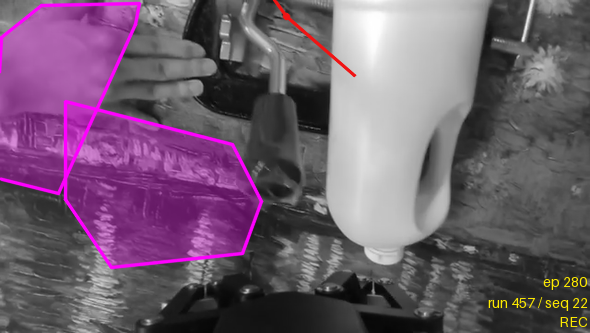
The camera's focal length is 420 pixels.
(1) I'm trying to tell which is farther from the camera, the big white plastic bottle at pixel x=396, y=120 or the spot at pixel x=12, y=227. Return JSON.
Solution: {"answer": "spot at pixel x=12, y=227"}
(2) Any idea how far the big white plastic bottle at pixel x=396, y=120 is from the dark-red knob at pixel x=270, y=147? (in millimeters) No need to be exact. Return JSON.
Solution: {"answer_mm": 133}
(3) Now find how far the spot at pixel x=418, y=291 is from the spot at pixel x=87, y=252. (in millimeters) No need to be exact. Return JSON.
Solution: {"answer_mm": 386}
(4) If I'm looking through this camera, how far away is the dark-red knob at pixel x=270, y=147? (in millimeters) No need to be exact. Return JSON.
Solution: {"answer_mm": 246}
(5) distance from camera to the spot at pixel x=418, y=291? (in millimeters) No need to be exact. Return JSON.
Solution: {"answer_mm": 496}
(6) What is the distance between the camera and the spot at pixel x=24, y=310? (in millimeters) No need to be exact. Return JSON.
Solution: {"answer_mm": 496}
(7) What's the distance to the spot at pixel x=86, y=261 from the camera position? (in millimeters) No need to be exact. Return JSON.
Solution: {"answer_mm": 482}
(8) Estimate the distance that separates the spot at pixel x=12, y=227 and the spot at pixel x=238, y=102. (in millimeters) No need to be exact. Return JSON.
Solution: {"answer_mm": 294}
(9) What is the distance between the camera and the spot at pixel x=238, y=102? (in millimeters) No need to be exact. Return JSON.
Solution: {"answer_mm": 432}
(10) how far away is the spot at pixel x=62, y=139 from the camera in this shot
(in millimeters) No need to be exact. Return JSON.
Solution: {"answer_mm": 445}
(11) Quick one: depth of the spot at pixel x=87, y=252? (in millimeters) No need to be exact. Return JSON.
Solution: {"answer_mm": 479}
